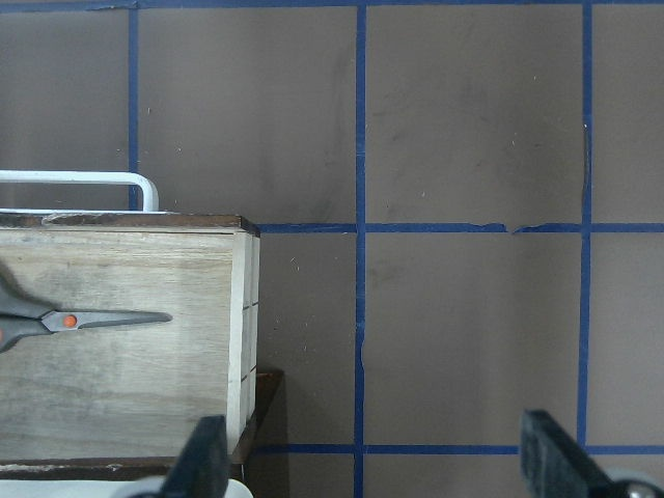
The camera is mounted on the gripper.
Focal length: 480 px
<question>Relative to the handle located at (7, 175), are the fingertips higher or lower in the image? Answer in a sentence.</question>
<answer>The fingertips are lower in the image.</answer>
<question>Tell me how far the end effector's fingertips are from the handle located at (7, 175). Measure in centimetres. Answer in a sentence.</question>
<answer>The handle located at (7, 175) lies roughly 35.9 cm from the fingertips.</answer>
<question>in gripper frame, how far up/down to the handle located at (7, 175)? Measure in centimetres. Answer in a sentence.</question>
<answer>In gripper coordinates, the vertical correction needed to align with the handle located at (7, 175) is 9.3 cm up.</answer>
